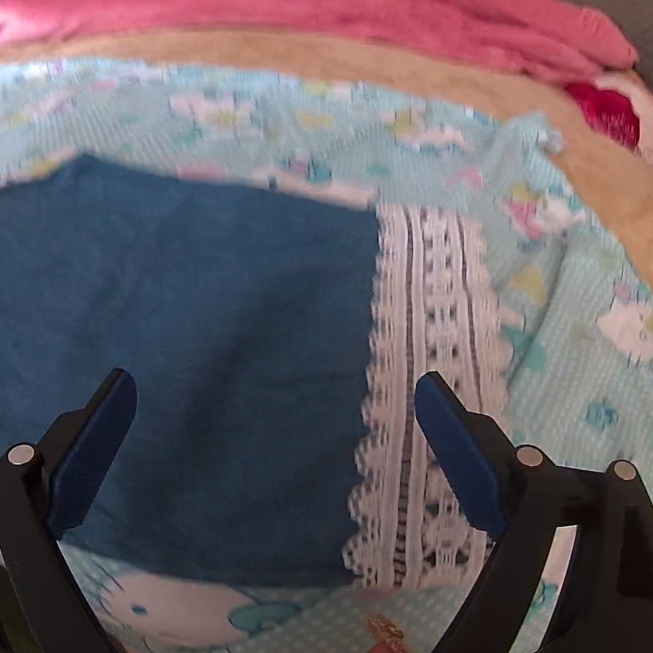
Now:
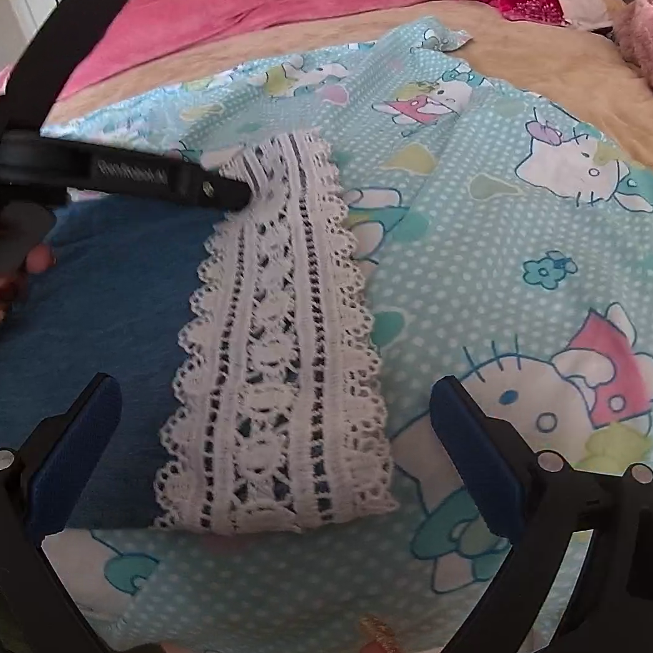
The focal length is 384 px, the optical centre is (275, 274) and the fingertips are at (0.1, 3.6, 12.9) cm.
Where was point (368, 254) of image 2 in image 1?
[503, 372]
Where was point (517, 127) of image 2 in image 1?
[607, 282]
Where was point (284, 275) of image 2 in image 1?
[452, 380]
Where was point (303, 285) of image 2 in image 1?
[471, 397]
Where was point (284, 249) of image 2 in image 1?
[453, 350]
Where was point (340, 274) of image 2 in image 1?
[494, 391]
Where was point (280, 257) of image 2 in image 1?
[449, 358]
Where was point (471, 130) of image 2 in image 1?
[576, 274]
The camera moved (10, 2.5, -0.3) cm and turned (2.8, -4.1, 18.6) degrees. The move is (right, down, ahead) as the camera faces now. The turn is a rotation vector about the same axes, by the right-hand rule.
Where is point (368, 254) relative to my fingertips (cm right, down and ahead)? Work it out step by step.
In image 1: (503, 372)
Lens distortion: too large to triangulate
Depth by eye: about 16.1 cm
Right of the camera = (x - centre x) * depth / focal length = (368 - 275) * 16.1 / 384 = 3.9 cm
Down from the camera = (y - centre y) * depth / focal length = (254 - 274) * 16.1 / 384 = -0.8 cm
Offset = (right, down, depth) - fingertips = (3.9, -0.8, 16.1) - (0.1, 3.6, 12.9) = (3.8, -4.4, 3.2) cm
Would the fingertips close on that exact spot? no
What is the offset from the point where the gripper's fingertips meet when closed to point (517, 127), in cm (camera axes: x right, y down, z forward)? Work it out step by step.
In image 1: (607, 282)
Lens distortion: too large to triangulate
Depth by eye: about 19.6 cm
Right of the camera: about 15.4 cm
Down from the camera: about -9.4 cm
Offset = (right, down, depth) - fingertips = (15.4, -9.4, 19.6) - (0.1, 3.6, 12.9) = (15.3, -13.0, 6.7) cm
Would the fingertips close on that exact spot? no
